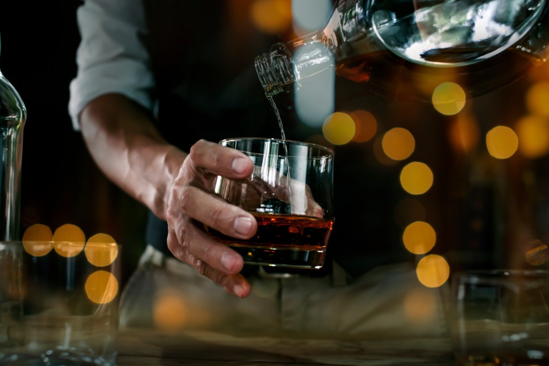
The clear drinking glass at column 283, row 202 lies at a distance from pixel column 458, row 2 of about 209 millimeters.
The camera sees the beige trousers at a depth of 923 millimeters.
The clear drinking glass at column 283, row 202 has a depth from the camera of 528 millimeters.
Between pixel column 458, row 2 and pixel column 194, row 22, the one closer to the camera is pixel column 458, row 2.
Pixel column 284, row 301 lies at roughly 923 millimeters from the camera.
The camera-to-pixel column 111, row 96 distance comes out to 997 millimeters.
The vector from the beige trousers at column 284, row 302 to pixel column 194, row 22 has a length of 408 millimeters.
